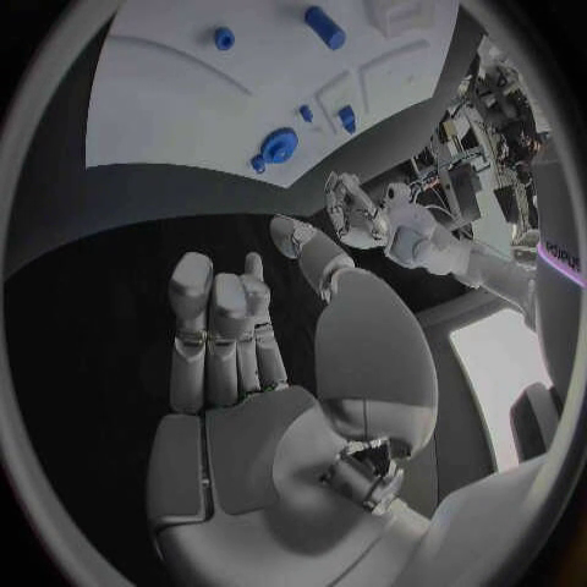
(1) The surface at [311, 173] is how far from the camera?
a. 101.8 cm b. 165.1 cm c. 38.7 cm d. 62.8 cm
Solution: c
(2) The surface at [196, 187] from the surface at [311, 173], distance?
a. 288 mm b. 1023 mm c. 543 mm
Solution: a
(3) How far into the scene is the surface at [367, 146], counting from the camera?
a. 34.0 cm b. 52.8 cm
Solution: a
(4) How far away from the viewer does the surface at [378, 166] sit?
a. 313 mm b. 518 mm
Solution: b
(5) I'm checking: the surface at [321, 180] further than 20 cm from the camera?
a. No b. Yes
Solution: b
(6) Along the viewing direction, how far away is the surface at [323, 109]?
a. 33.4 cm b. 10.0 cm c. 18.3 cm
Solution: c
